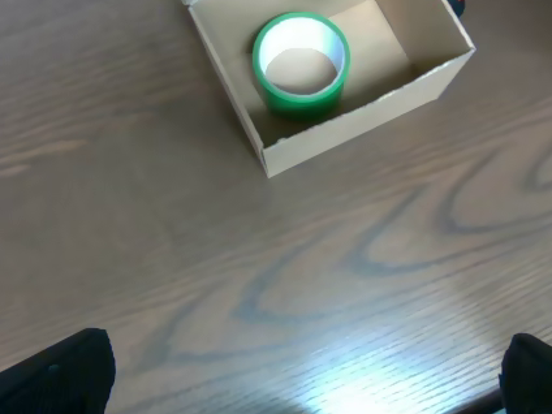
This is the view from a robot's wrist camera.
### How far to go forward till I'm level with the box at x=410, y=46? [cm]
~37.8 cm.

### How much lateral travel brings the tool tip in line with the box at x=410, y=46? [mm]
106 mm to the right.

